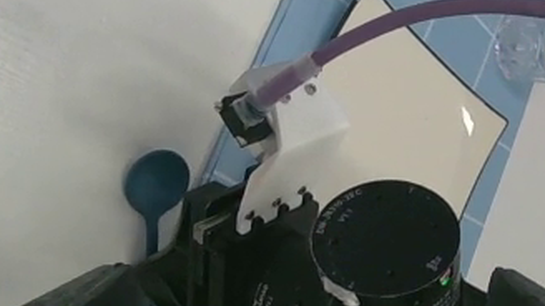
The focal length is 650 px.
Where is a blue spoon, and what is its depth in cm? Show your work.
Position in the image: (160, 177)
Edge pixels: (123, 185), (170, 209)
Span in the image = sqrt((170 - 123)^2 + (209 - 185)^2) = 53 px
Real span ≈ 3.4 cm
Distance from the camera = focal length * real span / span in the image = 650 * 3.4 / 53 = 41.7 cm
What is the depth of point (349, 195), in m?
0.256
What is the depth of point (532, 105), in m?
0.675
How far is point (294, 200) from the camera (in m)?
0.343
